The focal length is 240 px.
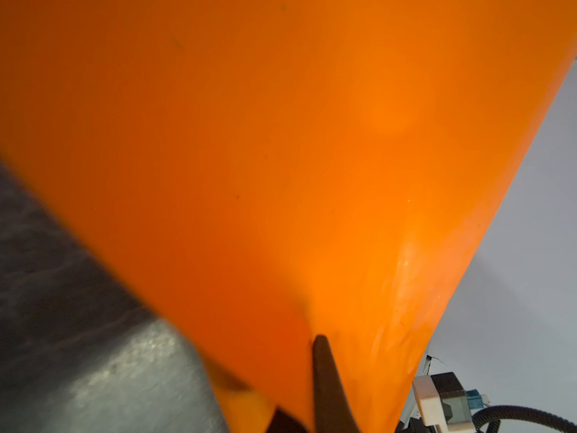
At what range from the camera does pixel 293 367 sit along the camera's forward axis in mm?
78

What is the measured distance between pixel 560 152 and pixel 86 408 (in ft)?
2.419

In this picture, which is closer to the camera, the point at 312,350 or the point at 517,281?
the point at 312,350

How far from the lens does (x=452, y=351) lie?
0.634 m

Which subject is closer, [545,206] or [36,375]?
[36,375]

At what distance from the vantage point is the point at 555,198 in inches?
18.20

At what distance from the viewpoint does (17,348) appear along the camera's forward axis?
0.219 feet

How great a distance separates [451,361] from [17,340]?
2.765 ft

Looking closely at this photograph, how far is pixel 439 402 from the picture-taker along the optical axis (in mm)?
223

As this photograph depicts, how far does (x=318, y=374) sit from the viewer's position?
0.241 ft

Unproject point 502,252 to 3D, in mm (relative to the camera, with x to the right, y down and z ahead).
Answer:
(503, 80, 534)

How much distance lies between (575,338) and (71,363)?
796mm

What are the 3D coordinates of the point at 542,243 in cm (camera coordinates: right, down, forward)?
(54.9, 5.5, 48.4)

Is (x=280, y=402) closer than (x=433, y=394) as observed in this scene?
Yes

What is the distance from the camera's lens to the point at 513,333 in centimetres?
53.6

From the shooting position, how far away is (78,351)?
0.075 m

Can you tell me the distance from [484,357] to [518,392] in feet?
0.291
